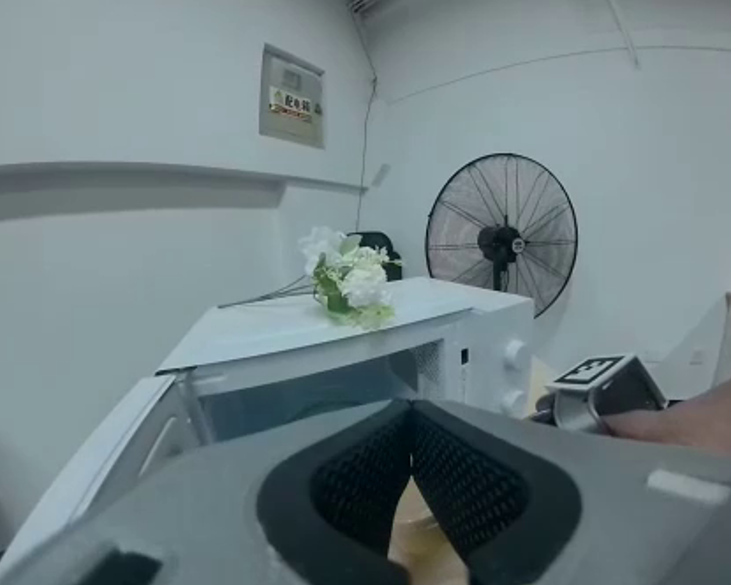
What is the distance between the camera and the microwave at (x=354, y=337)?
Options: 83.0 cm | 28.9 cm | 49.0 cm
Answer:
28.9 cm
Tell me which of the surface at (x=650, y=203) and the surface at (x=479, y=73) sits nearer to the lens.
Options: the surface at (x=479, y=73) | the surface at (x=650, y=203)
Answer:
the surface at (x=650, y=203)
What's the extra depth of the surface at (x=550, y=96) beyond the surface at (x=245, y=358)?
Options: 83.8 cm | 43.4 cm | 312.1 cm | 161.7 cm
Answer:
83.8 cm
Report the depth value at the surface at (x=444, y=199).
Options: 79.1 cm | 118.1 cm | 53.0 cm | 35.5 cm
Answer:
118.1 cm
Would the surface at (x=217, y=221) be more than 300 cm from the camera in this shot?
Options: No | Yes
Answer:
No
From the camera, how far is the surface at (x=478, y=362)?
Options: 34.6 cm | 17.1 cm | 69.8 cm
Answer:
34.6 cm
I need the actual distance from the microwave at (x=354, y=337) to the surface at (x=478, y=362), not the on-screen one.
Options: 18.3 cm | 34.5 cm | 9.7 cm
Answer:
18.3 cm
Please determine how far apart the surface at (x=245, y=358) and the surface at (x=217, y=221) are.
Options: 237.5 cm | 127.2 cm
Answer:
127.2 cm
